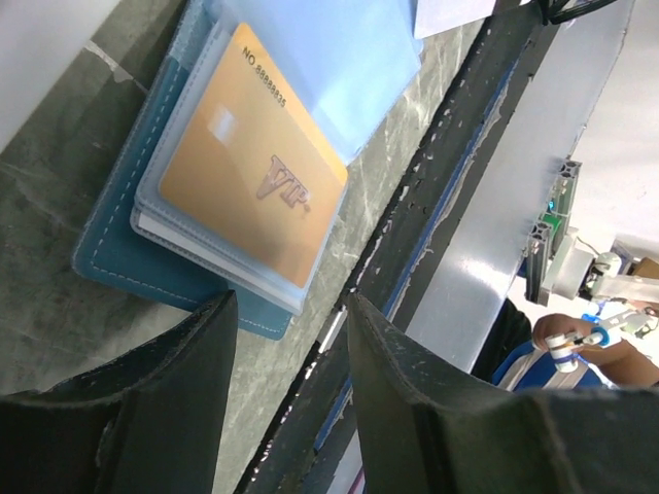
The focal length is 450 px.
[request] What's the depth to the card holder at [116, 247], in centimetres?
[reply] 10.7 centimetres
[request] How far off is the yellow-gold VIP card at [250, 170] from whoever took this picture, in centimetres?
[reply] 13.4 centimetres
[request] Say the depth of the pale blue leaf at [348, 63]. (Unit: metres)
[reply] 0.168 metres
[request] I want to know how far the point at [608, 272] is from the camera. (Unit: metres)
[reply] 0.955 metres
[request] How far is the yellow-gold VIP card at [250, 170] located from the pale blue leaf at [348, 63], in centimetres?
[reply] 6.5 centimetres
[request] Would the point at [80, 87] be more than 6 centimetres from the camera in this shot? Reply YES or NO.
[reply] YES
